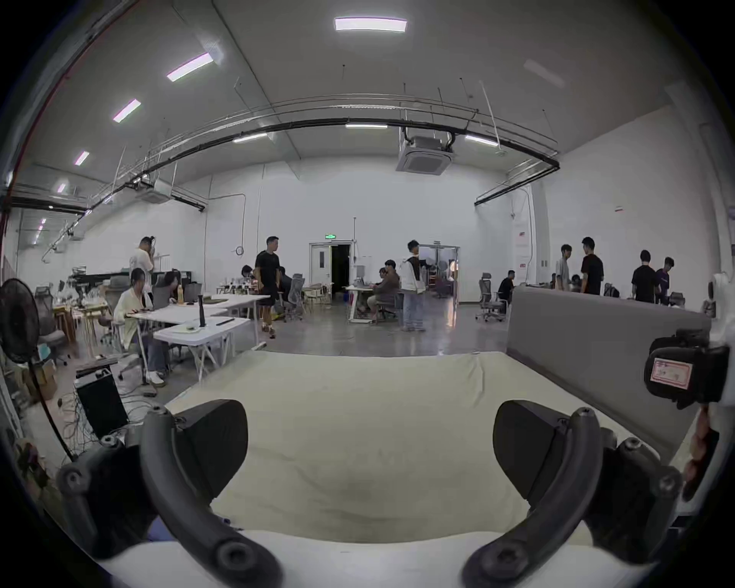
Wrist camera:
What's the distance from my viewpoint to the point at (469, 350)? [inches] About 116 inches
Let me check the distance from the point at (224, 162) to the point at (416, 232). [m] About 7.59 meters
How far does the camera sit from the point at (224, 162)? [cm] About 597 centimeters
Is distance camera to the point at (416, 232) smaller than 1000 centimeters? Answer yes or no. Yes
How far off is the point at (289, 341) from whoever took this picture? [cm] About 329 centimeters
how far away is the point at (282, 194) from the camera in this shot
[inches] About 271 inches
